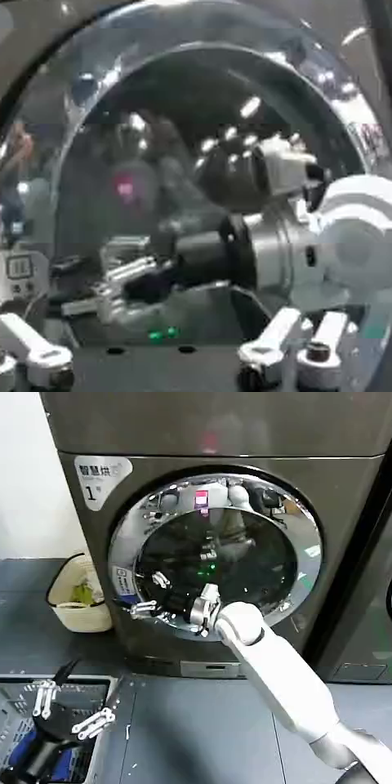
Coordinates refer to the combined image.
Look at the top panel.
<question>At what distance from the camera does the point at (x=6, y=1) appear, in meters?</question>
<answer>I'd say 0.495 m.</answer>
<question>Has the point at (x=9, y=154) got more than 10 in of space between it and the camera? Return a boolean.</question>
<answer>True</answer>
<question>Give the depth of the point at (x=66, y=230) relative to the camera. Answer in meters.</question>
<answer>Maybe 0.525 m.</answer>
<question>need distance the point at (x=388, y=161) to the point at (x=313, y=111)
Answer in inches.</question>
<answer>Around 5.1 in.</answer>
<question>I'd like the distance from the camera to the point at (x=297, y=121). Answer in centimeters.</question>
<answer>65.2 cm or so.</answer>
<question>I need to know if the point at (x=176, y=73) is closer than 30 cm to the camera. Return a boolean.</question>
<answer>False</answer>
